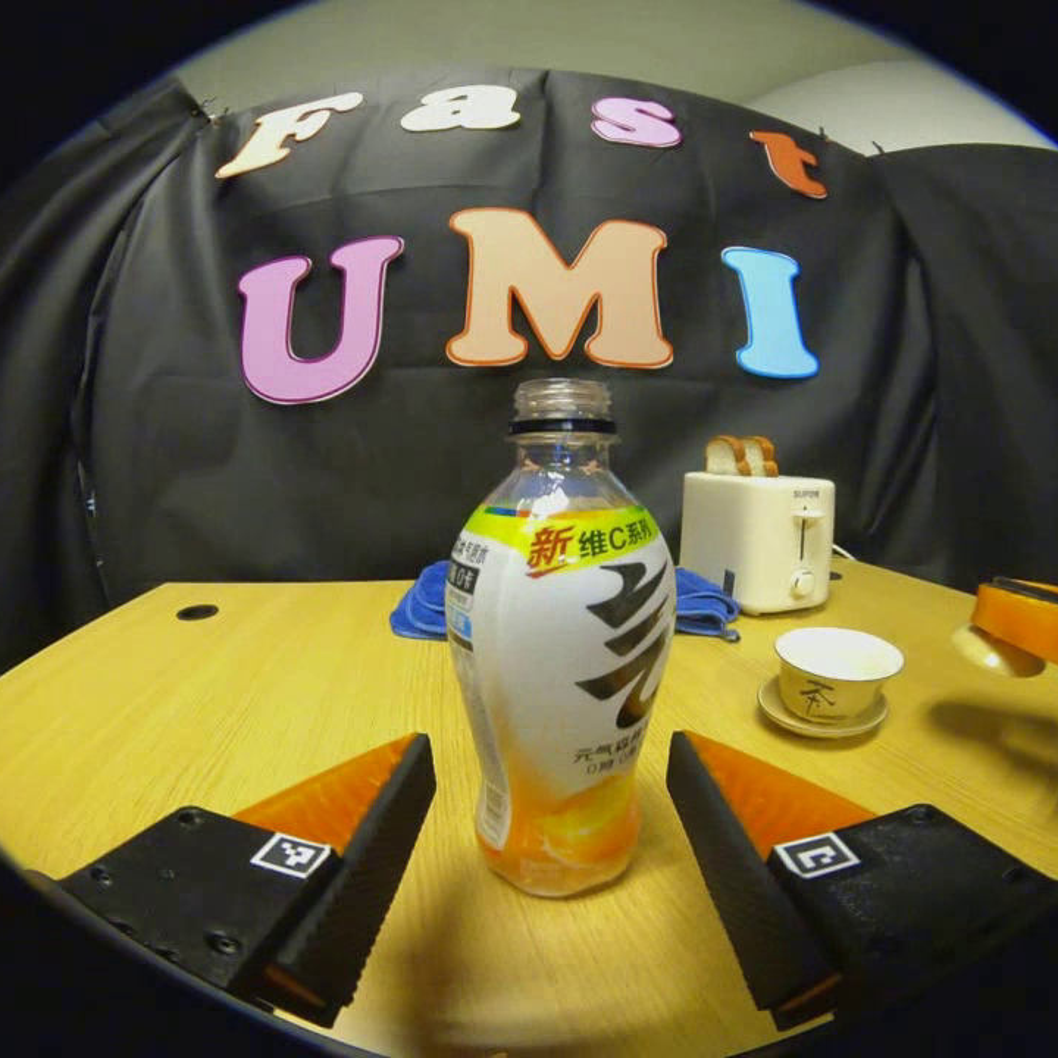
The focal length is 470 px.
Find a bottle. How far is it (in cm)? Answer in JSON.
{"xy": [559, 582], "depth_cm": 11.1}
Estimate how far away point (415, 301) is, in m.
0.636
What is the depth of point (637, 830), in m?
0.149
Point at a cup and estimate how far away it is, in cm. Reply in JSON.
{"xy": [820, 700], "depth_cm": 24.7}
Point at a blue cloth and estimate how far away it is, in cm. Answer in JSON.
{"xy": [709, 607], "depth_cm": 47.2}
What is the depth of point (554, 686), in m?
0.115
